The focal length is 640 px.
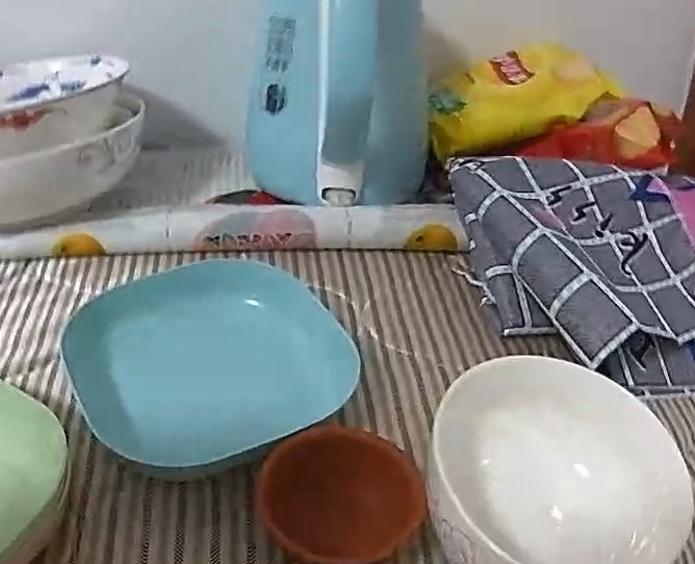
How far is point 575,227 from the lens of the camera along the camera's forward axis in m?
0.43

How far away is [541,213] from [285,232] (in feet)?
0.57

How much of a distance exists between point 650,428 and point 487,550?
4.58 inches

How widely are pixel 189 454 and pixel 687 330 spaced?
12.94 inches

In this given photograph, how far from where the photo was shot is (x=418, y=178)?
51.1 cm

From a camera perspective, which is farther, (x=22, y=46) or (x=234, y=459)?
(x=22, y=46)

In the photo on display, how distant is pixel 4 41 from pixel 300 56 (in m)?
0.29

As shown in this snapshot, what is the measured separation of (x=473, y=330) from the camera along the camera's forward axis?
404 millimetres

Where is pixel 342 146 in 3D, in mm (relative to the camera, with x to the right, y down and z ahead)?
(-1, -91, 428)

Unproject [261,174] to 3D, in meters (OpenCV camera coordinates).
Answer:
(-0.065, -0.086, 0.502)

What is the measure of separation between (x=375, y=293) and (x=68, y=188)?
22.1 centimetres

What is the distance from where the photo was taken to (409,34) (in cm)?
44.9

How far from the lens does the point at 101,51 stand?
1.750 feet

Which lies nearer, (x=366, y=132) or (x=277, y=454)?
(x=277, y=454)

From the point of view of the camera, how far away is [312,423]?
0.933ft

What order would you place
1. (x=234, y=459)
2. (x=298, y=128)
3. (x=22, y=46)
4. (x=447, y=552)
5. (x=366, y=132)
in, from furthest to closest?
(x=22, y=46) → (x=298, y=128) → (x=366, y=132) → (x=234, y=459) → (x=447, y=552)

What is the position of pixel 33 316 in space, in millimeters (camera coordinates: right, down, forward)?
(-196, 18, 370)

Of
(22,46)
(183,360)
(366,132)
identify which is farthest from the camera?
(22,46)

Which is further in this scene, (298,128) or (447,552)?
(298,128)

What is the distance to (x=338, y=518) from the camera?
0.27m

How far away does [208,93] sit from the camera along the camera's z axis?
0.58 metres

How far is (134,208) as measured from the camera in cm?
49.0

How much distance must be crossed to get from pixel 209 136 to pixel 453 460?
43.9cm
